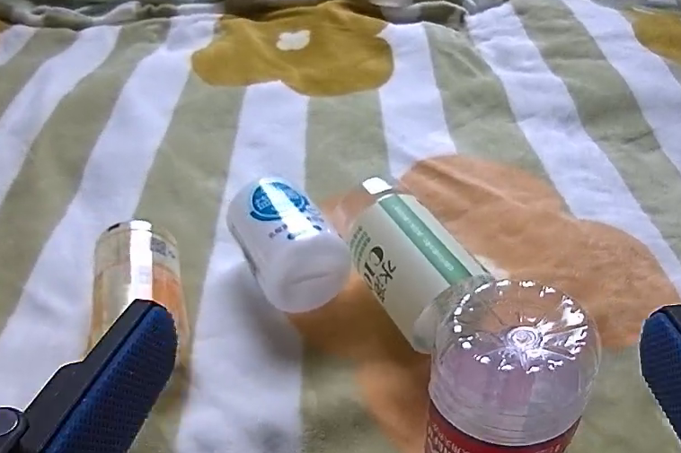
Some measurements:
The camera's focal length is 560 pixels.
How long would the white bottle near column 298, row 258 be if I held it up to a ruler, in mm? around 92 mm
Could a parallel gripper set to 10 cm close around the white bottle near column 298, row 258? yes
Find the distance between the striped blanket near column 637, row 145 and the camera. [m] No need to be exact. around 0.52 m
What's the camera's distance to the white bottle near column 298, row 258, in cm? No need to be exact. around 31 cm
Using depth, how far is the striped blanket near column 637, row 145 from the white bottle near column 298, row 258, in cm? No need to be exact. around 37 cm
